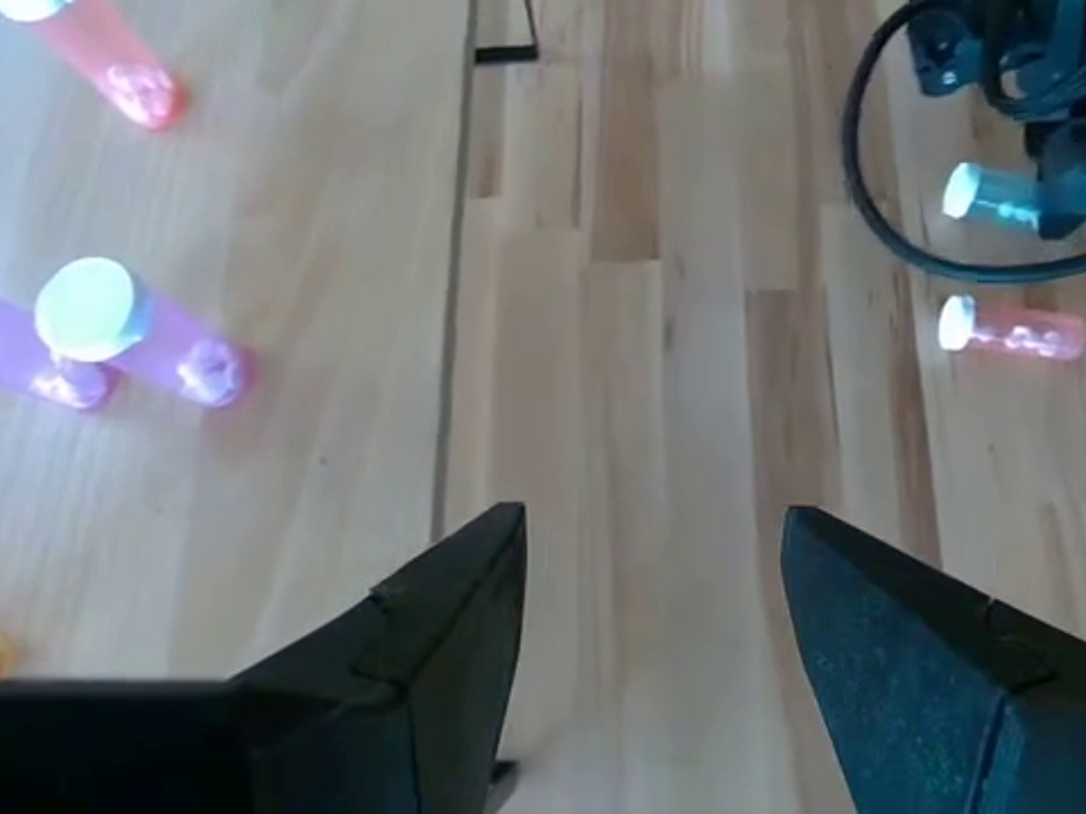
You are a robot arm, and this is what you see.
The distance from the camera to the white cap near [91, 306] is 19 centimetres.
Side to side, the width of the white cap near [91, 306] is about 3 centimetres.
